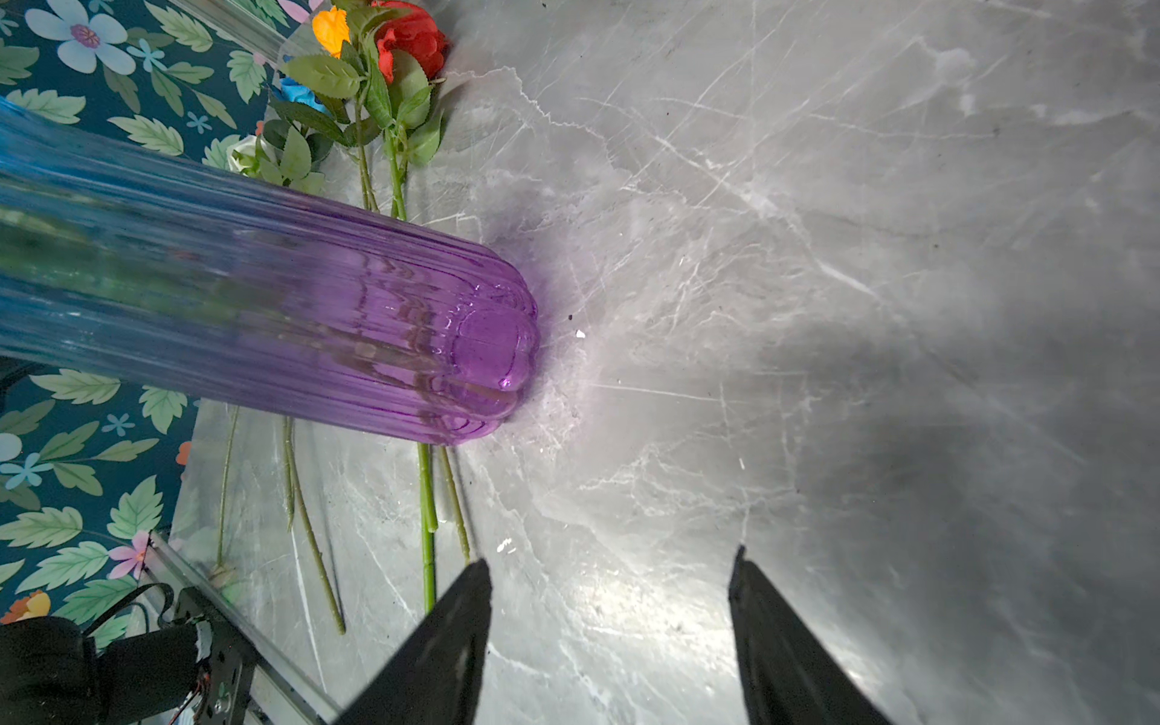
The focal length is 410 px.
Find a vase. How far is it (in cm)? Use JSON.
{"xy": [376, 327], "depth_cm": 17.1}
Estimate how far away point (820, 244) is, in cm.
15.8
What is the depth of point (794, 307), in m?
0.159
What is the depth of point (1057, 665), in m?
0.107
